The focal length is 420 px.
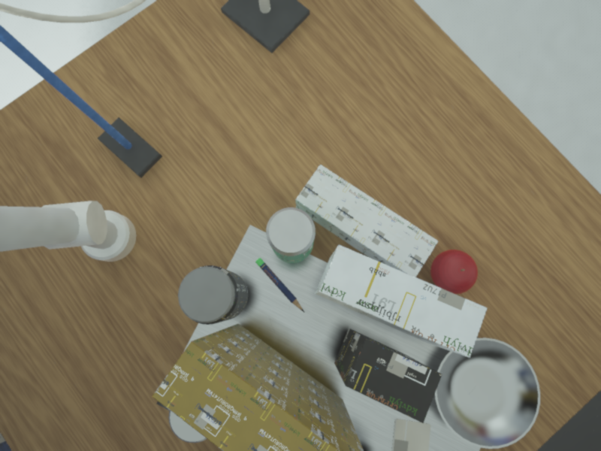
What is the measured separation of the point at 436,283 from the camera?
2.090 ft

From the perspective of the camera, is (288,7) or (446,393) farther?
(288,7)

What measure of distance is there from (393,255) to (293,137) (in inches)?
10.29

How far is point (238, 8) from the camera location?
74.1 cm

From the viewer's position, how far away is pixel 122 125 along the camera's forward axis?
2.313 ft

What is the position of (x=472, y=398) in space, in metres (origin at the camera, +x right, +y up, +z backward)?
(0.258, -0.259, -0.639)

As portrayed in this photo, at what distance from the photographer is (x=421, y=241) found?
0.618 metres

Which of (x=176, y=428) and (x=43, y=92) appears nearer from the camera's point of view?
(x=176, y=428)

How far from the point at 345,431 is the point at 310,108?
501 mm

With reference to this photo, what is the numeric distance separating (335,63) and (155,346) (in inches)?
21.86

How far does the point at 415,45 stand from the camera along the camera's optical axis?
744mm

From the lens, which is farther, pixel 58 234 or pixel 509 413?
pixel 509 413

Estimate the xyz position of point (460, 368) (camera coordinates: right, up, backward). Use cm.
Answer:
(24.4, -21.8, -64.7)

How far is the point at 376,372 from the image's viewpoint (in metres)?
0.482

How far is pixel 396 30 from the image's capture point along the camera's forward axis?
74.9cm

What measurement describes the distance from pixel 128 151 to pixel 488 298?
0.626 meters

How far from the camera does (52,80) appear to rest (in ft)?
1.580
